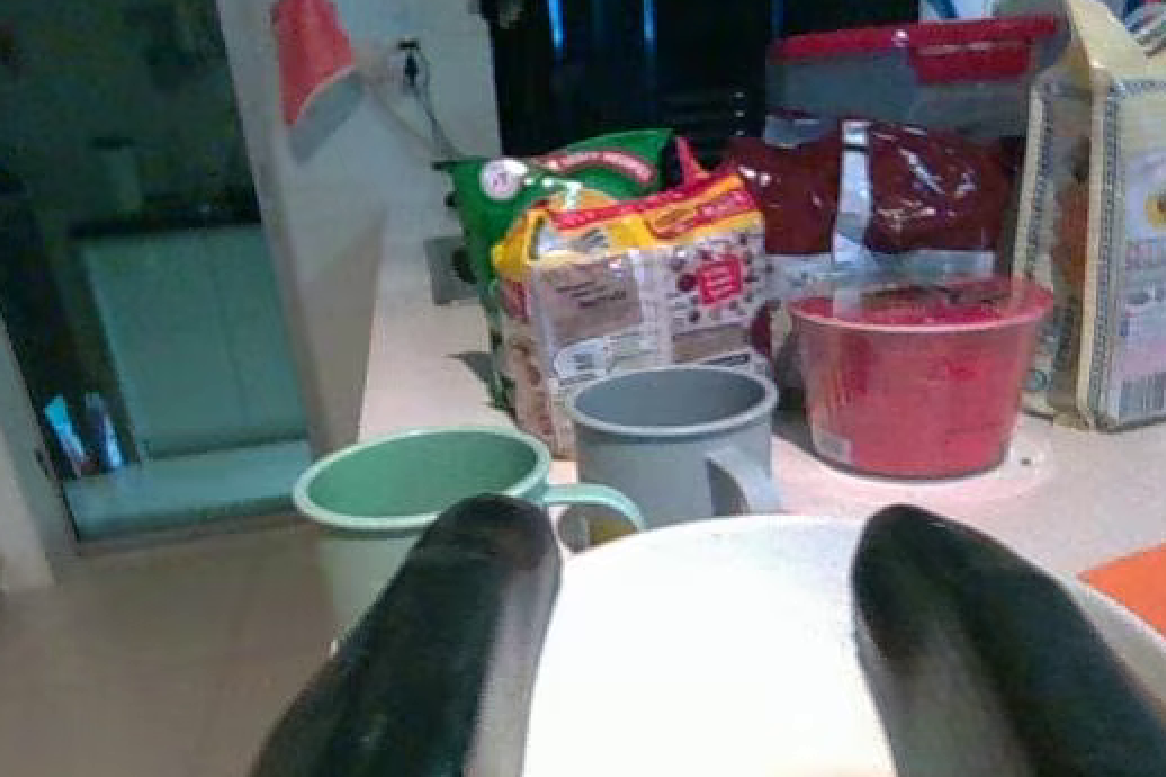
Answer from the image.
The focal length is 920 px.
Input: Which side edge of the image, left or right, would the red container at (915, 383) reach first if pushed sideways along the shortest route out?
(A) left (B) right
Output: B
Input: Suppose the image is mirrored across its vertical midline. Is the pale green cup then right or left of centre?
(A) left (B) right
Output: B
